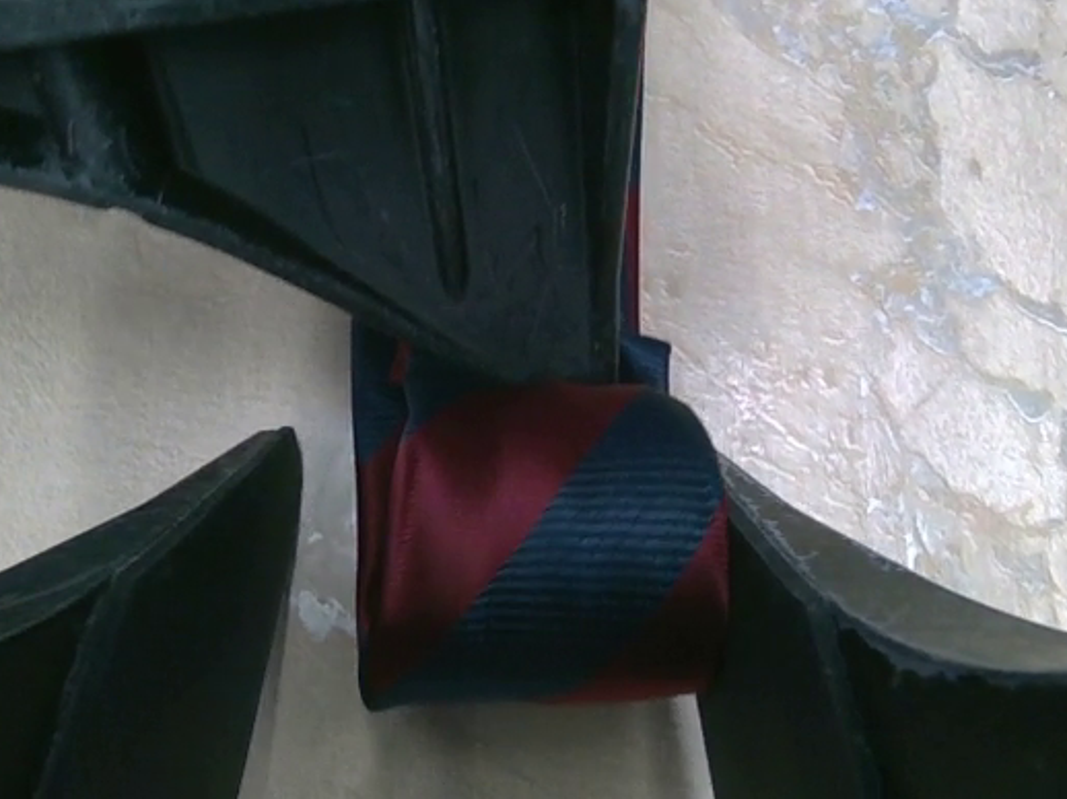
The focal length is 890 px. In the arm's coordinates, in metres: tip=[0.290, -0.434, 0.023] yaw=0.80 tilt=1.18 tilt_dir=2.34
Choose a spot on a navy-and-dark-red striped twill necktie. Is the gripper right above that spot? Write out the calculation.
Navy-and-dark-red striped twill necktie: at (540, 495)
Going straight down, the gripper lands at: (478, 465)
Offset right in the picture ≈ 0.005 m
Offset up in the picture ≈ -0.012 m
Picture right, in the arm's axes = (cos(yaw), sin(yaw)) = (cos(0.80), sin(0.80)) = (0.697, 0.717)
Picture up, in the arm's axes = (-sin(yaw), cos(yaw)) = (-0.717, 0.697)
Move = offset right * picture right + offset up * picture up = 0.005 * (0.697, 0.717) + (-0.012) * (-0.717, 0.697) = (0.012, -0.005) m
New position = tip + move = (0.290, -0.434) + (0.012, -0.005) = (0.302, -0.439) m
Distance to move = sqrt(0.012^2 + (-0.005)^2) = 0.013 m
Lined up (within 0.02 m)? 0.013 < 0.02, so yes
